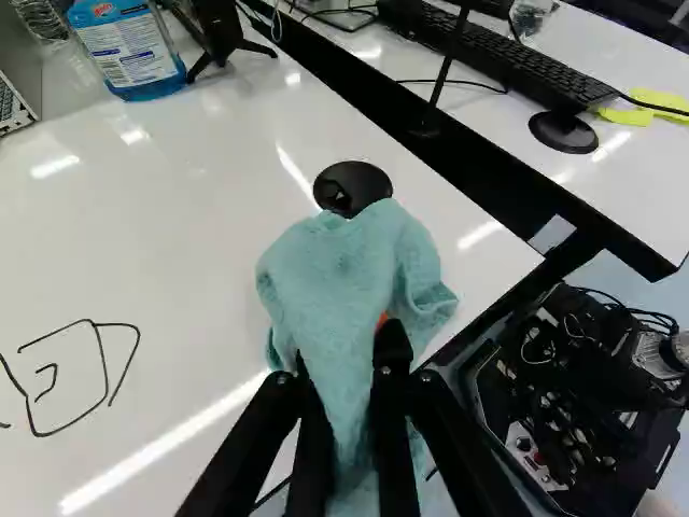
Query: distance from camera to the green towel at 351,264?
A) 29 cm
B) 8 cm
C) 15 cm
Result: C) 15 cm
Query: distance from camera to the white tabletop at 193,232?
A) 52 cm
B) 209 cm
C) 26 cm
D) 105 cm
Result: C) 26 cm
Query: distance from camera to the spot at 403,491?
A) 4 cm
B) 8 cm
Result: B) 8 cm
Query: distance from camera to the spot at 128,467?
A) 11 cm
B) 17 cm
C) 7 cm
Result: B) 17 cm
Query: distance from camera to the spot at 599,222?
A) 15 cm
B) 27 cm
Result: B) 27 cm
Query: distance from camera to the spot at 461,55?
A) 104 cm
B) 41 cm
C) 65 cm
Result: B) 41 cm
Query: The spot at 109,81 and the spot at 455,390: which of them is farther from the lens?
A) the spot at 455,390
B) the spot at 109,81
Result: A) the spot at 455,390
